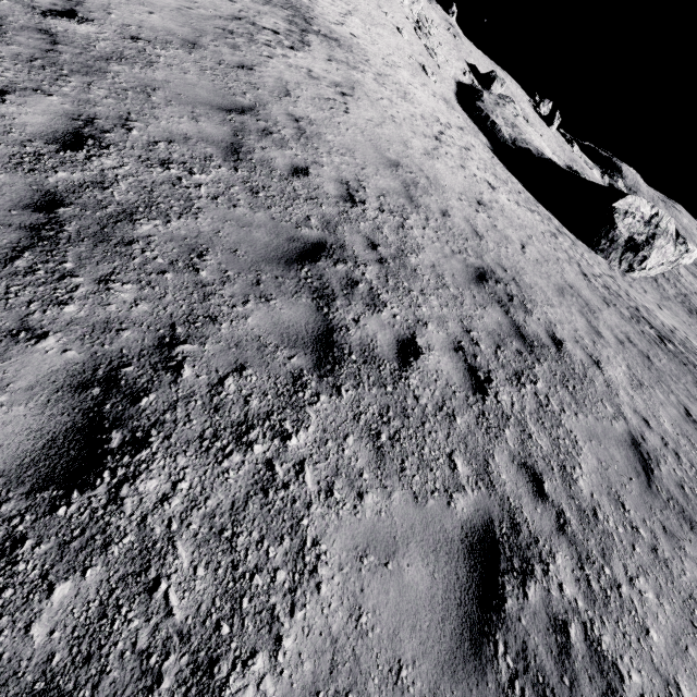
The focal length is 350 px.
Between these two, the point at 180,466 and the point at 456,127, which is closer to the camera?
the point at 180,466

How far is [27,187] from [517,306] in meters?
7.60

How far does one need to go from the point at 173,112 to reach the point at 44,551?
20.7ft

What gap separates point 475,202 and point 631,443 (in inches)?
344

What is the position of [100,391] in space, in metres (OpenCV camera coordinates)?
(-1.77, 0.31, 2.48)

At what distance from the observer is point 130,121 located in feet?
16.3

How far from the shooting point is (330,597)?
2.26 metres

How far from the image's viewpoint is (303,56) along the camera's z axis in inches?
423

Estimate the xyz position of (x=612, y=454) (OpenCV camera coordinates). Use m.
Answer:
(3.76, 1.51, 4.96)

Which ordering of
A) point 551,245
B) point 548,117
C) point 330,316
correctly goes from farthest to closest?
1. point 548,117
2. point 551,245
3. point 330,316

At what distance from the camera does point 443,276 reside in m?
6.34

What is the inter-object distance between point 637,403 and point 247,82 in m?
10.5

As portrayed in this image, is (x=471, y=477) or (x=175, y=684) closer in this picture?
(x=175, y=684)

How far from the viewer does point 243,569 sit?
2.15 m

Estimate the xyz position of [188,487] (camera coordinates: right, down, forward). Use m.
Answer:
(-1.06, 0.92, 2.31)

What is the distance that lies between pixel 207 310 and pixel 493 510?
3344mm

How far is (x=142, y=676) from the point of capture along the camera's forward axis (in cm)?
170

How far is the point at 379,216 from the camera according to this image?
22.0 ft

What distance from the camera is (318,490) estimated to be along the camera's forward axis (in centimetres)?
269

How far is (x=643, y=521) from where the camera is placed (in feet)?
14.0

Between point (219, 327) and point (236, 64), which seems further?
point (236, 64)

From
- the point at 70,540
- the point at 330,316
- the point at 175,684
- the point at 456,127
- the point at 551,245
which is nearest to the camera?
the point at 175,684

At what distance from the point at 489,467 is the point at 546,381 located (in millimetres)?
2569
